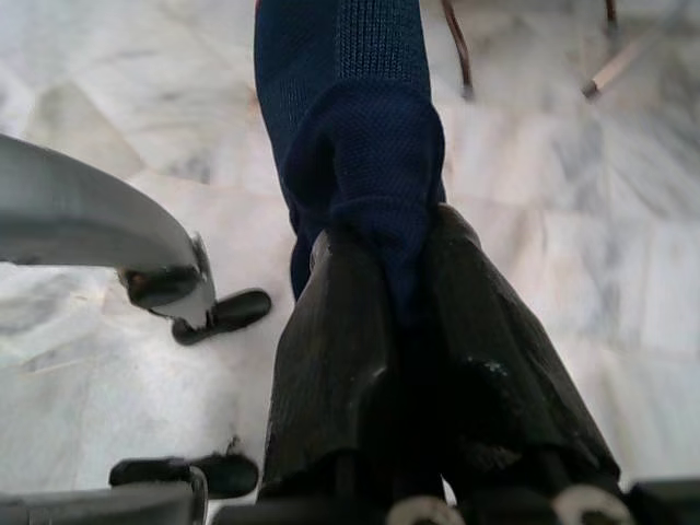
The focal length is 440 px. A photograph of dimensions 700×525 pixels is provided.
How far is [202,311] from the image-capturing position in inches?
24.84

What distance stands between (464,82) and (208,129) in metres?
0.610

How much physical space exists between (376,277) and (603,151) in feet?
3.481

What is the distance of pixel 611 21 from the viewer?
107.7 cm

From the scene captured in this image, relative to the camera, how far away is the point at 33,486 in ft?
2.362

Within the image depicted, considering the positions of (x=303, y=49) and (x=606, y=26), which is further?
(x=606, y=26)

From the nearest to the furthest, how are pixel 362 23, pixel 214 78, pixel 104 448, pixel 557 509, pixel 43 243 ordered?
pixel 557 509 → pixel 362 23 → pixel 43 243 → pixel 104 448 → pixel 214 78

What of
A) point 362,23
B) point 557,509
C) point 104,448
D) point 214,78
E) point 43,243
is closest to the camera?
point 557,509

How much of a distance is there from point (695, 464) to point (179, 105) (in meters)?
1.189

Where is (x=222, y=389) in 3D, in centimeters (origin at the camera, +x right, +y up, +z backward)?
(-22.3, -23.2, -76.7)

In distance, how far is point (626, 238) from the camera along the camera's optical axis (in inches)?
34.69

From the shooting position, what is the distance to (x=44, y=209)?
0.301m

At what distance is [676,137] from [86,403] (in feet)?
4.207

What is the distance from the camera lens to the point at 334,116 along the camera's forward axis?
3.22 inches

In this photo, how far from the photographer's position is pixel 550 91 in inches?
39.97

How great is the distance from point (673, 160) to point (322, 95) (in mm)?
1102

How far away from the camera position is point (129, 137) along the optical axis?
3.123 ft

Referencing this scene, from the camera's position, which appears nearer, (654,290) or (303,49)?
(303,49)

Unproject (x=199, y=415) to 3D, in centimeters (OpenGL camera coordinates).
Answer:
(-25.8, -27.0, -75.1)

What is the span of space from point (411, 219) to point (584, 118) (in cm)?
108.5

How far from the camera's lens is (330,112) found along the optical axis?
8.3 centimetres

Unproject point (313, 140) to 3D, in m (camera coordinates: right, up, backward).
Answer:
(-0.007, 0.024, -0.089)

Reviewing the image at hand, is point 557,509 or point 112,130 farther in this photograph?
point 112,130
